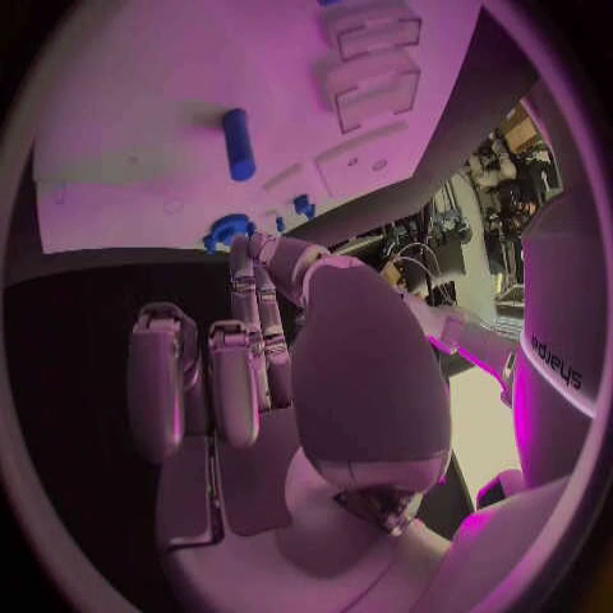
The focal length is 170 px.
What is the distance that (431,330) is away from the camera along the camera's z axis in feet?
1.244

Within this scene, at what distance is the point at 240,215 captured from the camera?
22.5 centimetres

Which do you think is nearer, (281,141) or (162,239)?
(281,141)

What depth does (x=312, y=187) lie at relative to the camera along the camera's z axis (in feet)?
0.716

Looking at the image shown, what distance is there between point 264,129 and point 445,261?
65.58 inches

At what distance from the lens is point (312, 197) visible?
24.7 cm

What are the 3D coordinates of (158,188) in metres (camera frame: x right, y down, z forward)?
(-0.131, -0.087, 0.111)

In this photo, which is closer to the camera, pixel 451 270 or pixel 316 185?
pixel 316 185

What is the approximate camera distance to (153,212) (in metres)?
0.133

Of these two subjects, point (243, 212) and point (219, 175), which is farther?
point (243, 212)

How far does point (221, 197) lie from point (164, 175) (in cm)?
7.4

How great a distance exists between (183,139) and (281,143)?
0.281ft

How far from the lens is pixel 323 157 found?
16.6 cm

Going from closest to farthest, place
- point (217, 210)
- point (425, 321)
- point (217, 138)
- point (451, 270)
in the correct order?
point (217, 138) → point (217, 210) → point (425, 321) → point (451, 270)

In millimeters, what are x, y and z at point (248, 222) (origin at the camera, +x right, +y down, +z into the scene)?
(-82, -103, 247)

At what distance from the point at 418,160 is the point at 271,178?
23.7 cm

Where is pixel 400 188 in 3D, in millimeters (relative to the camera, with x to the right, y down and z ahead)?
(213, -203, 302)

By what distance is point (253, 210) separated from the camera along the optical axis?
0.747ft

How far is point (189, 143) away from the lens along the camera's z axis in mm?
92

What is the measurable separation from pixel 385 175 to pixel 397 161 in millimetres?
35

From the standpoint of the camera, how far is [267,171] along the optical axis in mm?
163

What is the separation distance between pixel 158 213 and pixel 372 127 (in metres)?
0.236

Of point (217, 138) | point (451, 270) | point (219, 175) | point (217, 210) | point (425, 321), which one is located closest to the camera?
point (217, 138)
